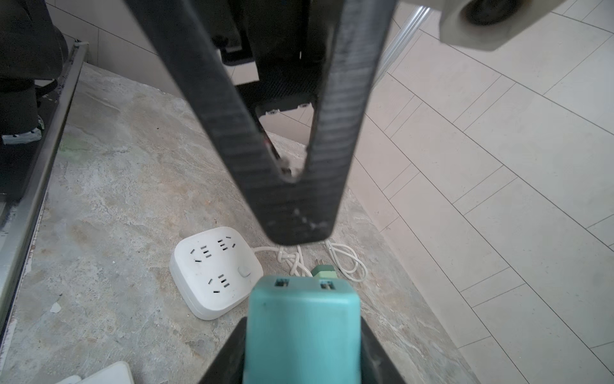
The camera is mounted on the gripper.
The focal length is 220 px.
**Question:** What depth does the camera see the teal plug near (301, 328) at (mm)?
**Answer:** The depth is 73 millimeters.

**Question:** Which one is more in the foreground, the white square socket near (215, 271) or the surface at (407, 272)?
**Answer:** the white square socket near (215, 271)

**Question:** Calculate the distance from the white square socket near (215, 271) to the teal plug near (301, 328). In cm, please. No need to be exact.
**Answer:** Straight line: 22 centimeters.

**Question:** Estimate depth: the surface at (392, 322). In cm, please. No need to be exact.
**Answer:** Its depth is about 44 centimeters.

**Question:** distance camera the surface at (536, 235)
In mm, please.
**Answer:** 461 millimeters, roughly.

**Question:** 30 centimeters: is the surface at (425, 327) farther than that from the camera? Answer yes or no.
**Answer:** yes

